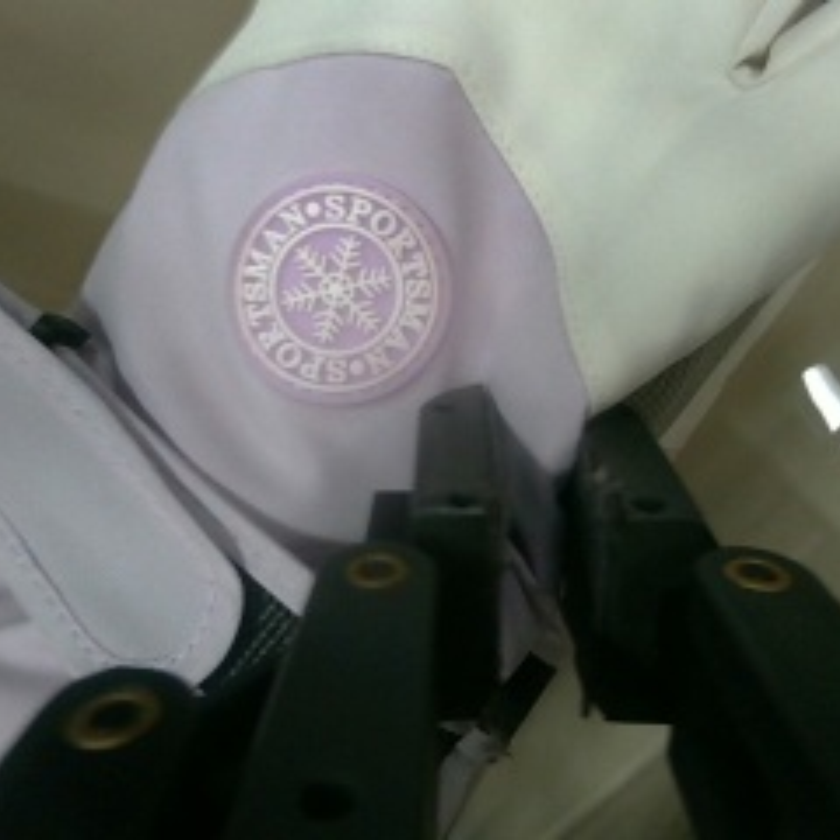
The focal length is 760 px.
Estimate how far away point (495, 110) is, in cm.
8.4
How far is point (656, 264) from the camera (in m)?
0.082
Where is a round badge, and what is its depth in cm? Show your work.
Position in the image: (341, 278)
Edges: (341, 180), (341, 400)
Apparent size = 400 − 180 = 220 px
Physical size ≈ 2.4 cm
Distance from the camera = focal length × physical size / apparent size = 760 × 2.4 / 220 = 8.3 cm
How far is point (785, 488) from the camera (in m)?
0.150
